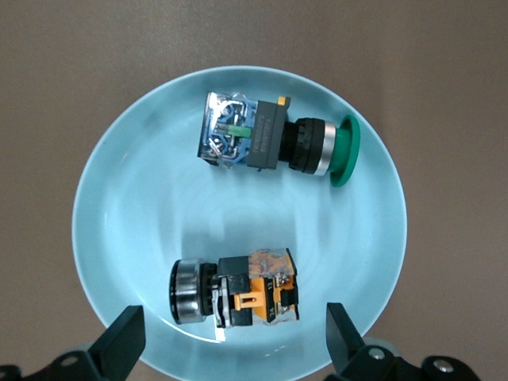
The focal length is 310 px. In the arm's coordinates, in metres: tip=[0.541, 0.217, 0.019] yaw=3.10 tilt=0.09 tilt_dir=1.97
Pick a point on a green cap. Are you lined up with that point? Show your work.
Green cap: pixel (344, 152)
Where the gripper would land: (237, 310)
Error right in the picture: about 0.057 m
Error up in the picture: about 0.082 m
Picture right, in the arm's axes = (cos(yaw), sin(yaw)) = (cos(3.10), sin(3.10)) = (-0.999, 0.042)
Picture up, in the arm's axes = (-sin(yaw), cos(yaw)) = (-0.042, -0.999)
Move = error right * picture right + error up * picture up = 0.057 * (-0.999, 0.042) + 0.082 * (-0.042, -0.999) = (-0.060, -0.080) m
Target = tip + move = (0.541, 0.217) + (-0.060, -0.080) = (0.481, 0.137) m
Length of the move = sqrt((-0.060)^2 + (-0.080)^2) = 0.100 m
Lined up (within 0.02 m)? 0.100 >= 0.02, so no
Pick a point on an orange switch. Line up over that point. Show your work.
Orange switch: pixel (238, 290)
Where the gripper would land: (237, 310)
Error right in the picture: about 0.001 m
Error up in the picture: about 0.014 m
Picture right, in the arm's axes = (cos(yaw), sin(yaw)) = (cos(3.10), sin(3.10)) = (-0.999, 0.042)
Picture up, in the arm's axes = (-sin(yaw), cos(yaw)) = (-0.042, -0.999)
Move = error right * picture right + error up * picture up = 0.001 * (-0.999, 0.042) + 0.014 * (-0.042, -0.999) = (-0.002, -0.014) m
Target = tip + move = (0.541, 0.217) + (-0.002, -0.014) = (0.539, 0.203) m
Length of the move = sqrt((-0.002)^2 + (-0.014)^2) = 0.014 m
Lined up before moving (within 0.02 m)? 0.014 < 0.02, so yes
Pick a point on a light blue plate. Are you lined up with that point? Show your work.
Light blue plate: pixel (143, 207)
Where the gripper would land: (237, 310)
Error right in the picture: about -0.054 m
Error up in the picture: about 0.052 m
Picture right, in the arm's axes = (cos(yaw), sin(yaw)) = (cos(3.10), sin(3.10)) = (-0.999, 0.042)
Picture up, in the arm's axes = (-sin(yaw), cos(yaw)) = (-0.042, -0.999)
Move = error right * picture right + error up * picture up = -0.054 * (-0.999, 0.042) + 0.052 * (-0.042, -0.999) = (0.052, -0.054) m
Target = tip + move = (0.541, 0.217) + (0.052, -0.054) = (0.593, 0.163) m
Length of the move = sqrt(0.052^2 + (-0.054)^2) = 0.075 m
Lined up (within 0.02 m)? 0.075 >= 0.02, so no
